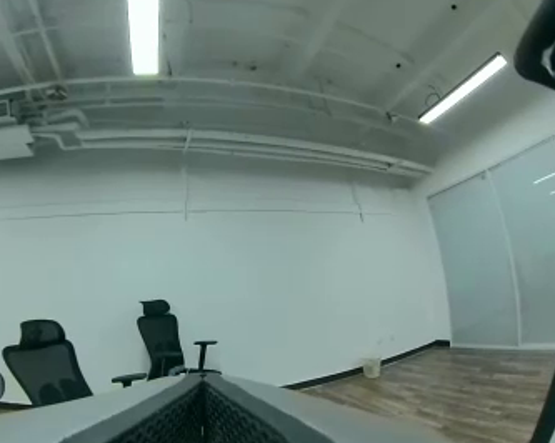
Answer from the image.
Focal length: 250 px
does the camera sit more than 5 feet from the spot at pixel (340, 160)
Yes.

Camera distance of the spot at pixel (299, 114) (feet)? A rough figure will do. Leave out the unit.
12

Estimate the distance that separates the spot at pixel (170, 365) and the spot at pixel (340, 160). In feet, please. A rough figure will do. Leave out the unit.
10

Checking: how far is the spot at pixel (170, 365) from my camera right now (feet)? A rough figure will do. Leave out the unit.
6

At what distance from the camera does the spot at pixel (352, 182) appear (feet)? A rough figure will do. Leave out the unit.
13

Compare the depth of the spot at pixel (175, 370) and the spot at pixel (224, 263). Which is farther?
spot at pixel (224, 263)

